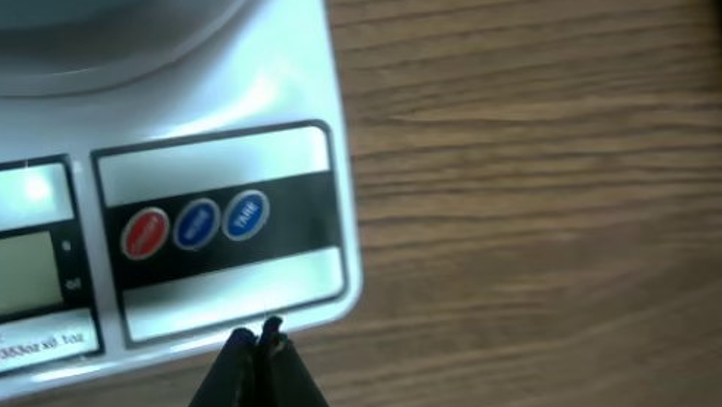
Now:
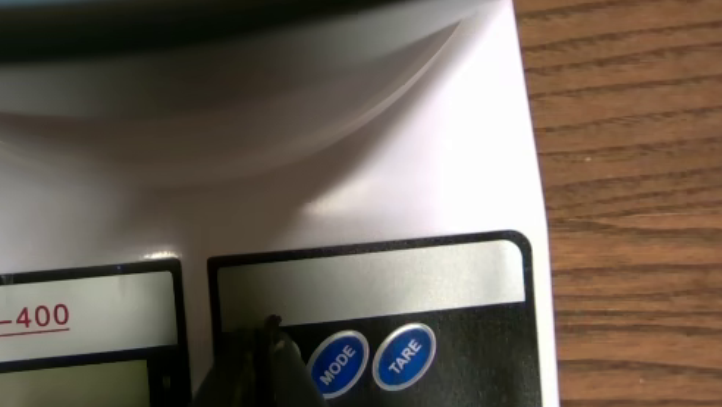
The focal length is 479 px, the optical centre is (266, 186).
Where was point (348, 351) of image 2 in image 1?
[203, 214]
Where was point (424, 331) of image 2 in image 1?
[259, 195]
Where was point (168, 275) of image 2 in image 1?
[60, 166]
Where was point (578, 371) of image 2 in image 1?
[382, 225]
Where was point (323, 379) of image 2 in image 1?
[186, 236]
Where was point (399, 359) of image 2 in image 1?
[242, 217]
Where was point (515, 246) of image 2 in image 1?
[320, 130]
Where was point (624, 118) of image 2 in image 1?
[411, 40]
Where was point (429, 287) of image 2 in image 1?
[259, 163]
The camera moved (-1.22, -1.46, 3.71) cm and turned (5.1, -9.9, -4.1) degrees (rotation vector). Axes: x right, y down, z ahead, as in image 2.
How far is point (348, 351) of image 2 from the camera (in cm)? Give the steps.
Match in image 1: (203, 214)
Lens distortion: small
With the camera's turn undone = (203, 214) rotated by (-5.1, 9.9, 4.1) degrees = (283, 255)
Shift in y = 255 - 351 = -96 px
Pixels from centre = 255 - 186 = 69 px
Depth = (focal length · move down - pixels from centre · move ahead) / shift = (479 · (-1.46) - 69 · 3.71) / (-96) = (-699.34 - 255.99) / (-96) = -955.33 / (-96) = 10.0 cm
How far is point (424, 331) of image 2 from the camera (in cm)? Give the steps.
Match in image 1: (259, 195)
Lens distortion: small
With the camera's turn undone = (259, 195) rotated by (-5.1, 9.9, 4.1) degrees = (340, 241)
Shift in y = 241 - 331 = -90 px
Pixels from centre = 241 - 186 = 55 px
Depth = (focal length · move down - pixels from centre · move ahead) / shift = (479 · (-1.46) - 55 · 3.71) / (-90) = (-699.34 - 204.05) / (-90) = -903.39 / (-90) = 10.0 cm
